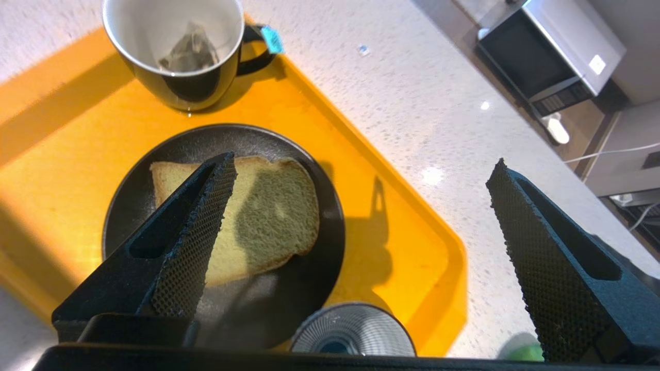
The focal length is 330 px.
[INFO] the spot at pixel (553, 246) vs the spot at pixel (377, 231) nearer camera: The spot at pixel (553, 246).
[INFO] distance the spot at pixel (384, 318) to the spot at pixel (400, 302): 2.9 inches.
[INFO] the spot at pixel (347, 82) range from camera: 14.5 inches.
